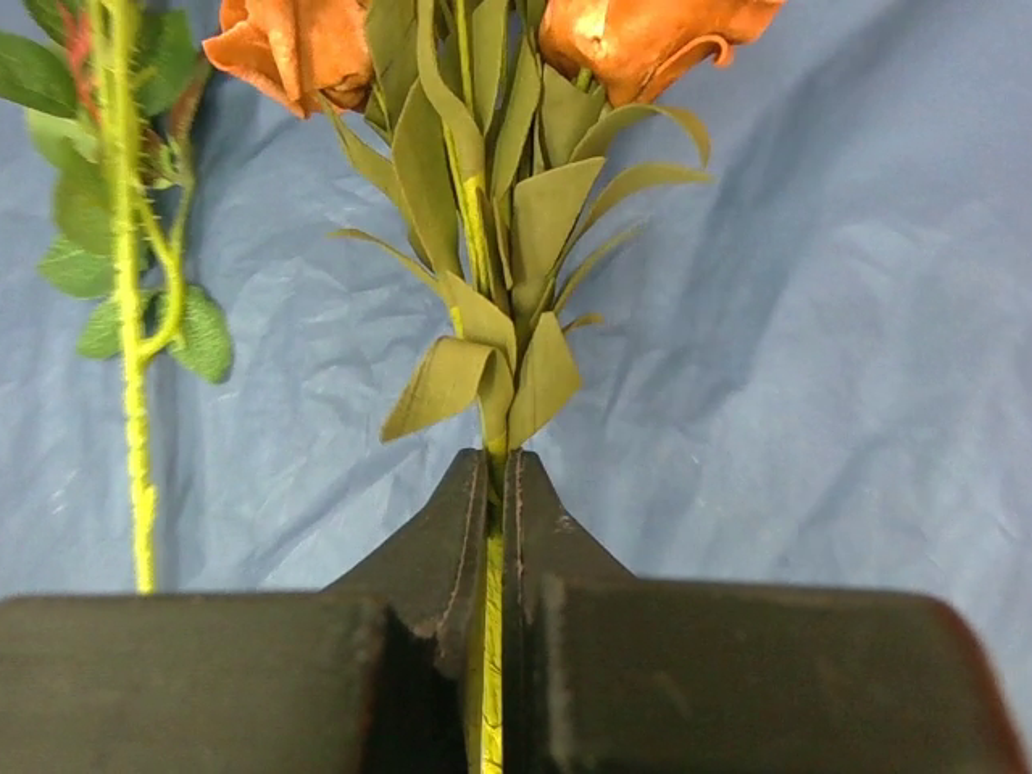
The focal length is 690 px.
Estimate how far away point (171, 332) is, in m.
0.21
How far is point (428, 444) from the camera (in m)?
0.20
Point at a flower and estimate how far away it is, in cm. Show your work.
Location: (289, 47)
Edges: (208, 58), (370, 58)
Apparent size = 370 − 208 = 162 px
Real size ≈ 3.2 cm
Distance from the camera = focal length × real size / apparent size = 690 × 3.2 / 162 = 13.6 cm
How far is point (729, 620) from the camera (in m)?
0.03
